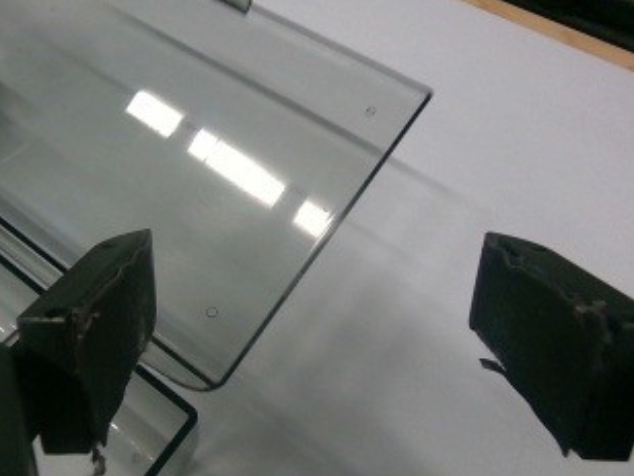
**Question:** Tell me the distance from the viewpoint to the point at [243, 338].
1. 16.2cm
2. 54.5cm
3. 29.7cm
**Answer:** 1

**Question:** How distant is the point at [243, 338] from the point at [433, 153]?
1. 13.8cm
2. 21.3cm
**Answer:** 1

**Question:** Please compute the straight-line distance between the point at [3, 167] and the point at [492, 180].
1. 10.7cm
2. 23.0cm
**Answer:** 2

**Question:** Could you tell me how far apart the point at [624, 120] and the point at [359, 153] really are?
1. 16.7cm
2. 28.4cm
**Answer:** 1

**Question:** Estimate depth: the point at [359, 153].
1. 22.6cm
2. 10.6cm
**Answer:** 1

